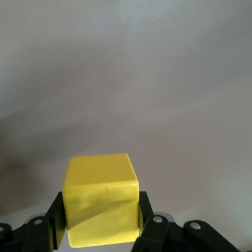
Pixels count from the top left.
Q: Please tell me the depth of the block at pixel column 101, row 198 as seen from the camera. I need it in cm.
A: 13.6 cm or so.
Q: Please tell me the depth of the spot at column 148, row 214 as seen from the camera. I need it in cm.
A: 12.4 cm or so.
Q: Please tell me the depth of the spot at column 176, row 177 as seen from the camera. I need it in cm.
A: 43.0 cm or so.
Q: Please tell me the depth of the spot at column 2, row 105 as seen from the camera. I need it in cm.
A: 31.9 cm or so.
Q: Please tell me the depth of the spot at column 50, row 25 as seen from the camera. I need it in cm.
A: 28.2 cm or so.
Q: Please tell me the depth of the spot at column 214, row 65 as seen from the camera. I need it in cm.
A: 33.9 cm or so.
